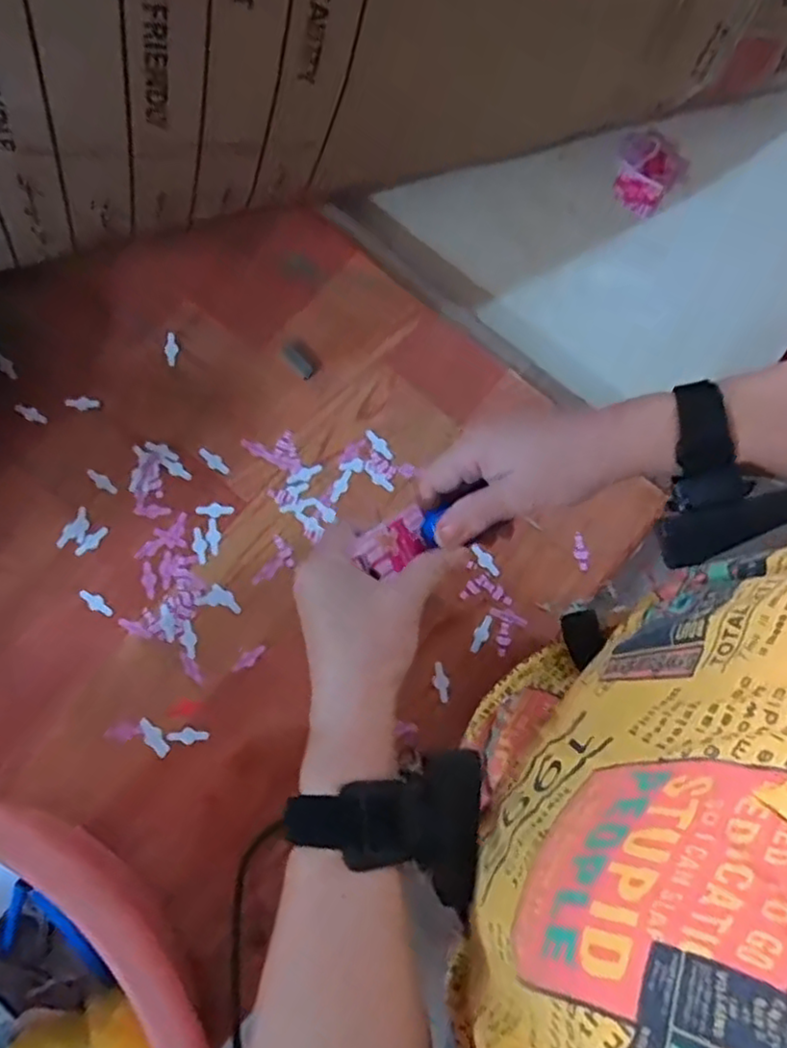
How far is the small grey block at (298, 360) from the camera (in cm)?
59.0
